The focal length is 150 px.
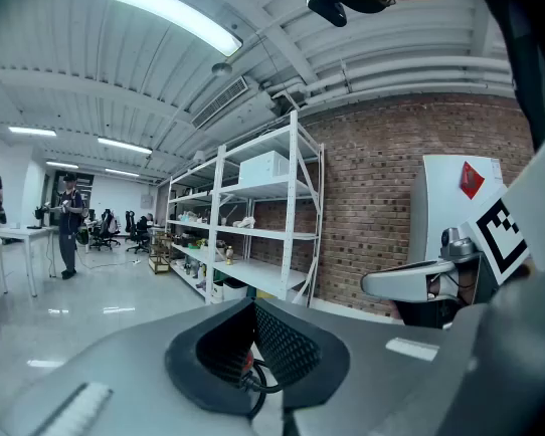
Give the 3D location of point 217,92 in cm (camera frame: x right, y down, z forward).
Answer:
(-72.1, -179.9, 171.9)

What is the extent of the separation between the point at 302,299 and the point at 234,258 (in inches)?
37.91

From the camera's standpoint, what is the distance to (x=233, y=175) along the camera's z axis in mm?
2311

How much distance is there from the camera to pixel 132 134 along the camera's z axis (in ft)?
7.405

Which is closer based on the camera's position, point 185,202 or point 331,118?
point 331,118

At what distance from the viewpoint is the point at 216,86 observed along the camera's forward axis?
1620 mm

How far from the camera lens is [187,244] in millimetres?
2228

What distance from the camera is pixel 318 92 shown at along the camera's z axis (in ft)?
4.789

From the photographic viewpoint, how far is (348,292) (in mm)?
1314

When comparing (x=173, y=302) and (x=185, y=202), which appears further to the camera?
(x=185, y=202)

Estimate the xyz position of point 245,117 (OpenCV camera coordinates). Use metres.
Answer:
(-0.338, -1.415, 1.876)

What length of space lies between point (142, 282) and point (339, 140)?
3.304 metres

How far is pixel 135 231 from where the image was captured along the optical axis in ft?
10.634

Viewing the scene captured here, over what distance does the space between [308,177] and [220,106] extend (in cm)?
154.8

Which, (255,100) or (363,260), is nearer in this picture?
(363,260)

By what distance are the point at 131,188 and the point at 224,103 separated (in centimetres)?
563.0

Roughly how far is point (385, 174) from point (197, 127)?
102.27 inches

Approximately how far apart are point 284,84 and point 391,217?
1671mm

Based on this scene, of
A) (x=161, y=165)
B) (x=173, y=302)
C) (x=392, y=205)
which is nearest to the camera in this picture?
(x=392, y=205)

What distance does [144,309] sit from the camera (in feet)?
3.765

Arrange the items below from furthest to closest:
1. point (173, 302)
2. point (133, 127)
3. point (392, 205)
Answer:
point (133, 127) → point (173, 302) → point (392, 205)

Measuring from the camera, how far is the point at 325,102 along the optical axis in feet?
4.762

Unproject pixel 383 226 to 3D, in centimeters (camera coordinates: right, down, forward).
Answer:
(99.3, 6.8, 122.2)
